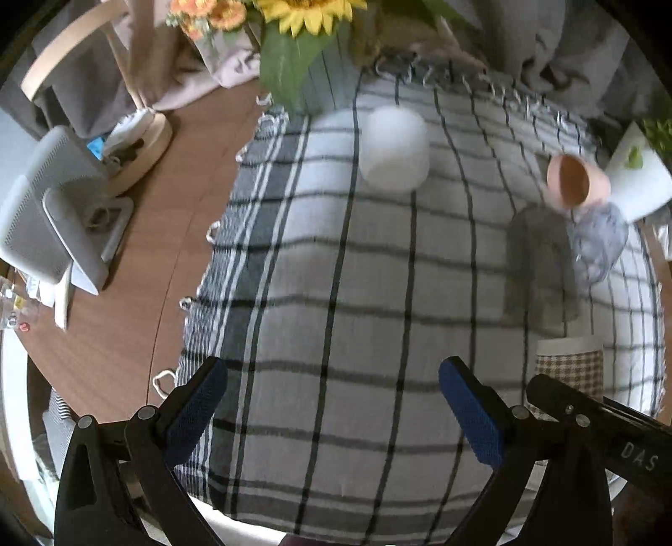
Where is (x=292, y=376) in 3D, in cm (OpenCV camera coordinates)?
(-3.1, 7.0, 18.8)

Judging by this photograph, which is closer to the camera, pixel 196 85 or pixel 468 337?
pixel 468 337

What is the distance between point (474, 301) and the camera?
0.196 m

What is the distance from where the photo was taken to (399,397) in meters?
0.178

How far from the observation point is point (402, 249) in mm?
214

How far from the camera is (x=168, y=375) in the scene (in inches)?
7.79

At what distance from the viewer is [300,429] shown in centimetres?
17.5

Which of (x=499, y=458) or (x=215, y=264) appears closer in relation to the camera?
(x=499, y=458)

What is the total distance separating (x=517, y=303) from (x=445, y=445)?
0.140m

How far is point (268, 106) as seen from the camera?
298 mm

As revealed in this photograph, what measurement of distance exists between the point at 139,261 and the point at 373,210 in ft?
0.881

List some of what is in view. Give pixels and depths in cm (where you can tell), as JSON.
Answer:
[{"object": "pink cup", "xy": [578, 180]}, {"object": "checked cloth", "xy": [336, 294], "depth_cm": 20.6}, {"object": "clear plastic cup", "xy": [598, 239]}, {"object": "white pot", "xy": [638, 180]}, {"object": "white cup", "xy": [395, 149], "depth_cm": 18.7}]

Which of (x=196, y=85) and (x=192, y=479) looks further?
(x=196, y=85)

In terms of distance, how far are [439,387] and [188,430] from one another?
0.571ft

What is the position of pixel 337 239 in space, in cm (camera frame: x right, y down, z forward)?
(0.4, -3.9, 22.0)

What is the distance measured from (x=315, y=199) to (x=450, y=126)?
0.215 metres

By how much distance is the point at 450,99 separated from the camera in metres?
0.286

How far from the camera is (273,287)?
0.693ft
